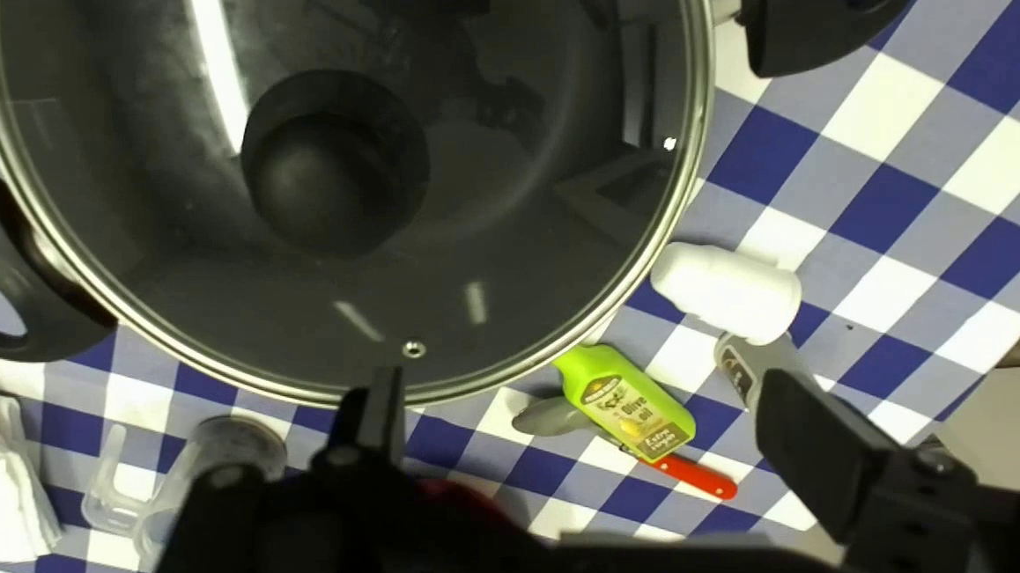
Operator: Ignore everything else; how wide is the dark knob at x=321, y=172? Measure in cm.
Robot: About 4.1 cm
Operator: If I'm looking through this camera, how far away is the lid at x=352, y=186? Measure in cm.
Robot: About 18.4 cm
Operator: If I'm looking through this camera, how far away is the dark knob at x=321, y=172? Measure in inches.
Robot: About 7.2 in
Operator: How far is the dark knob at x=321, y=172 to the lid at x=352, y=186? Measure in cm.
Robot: About 1.0 cm
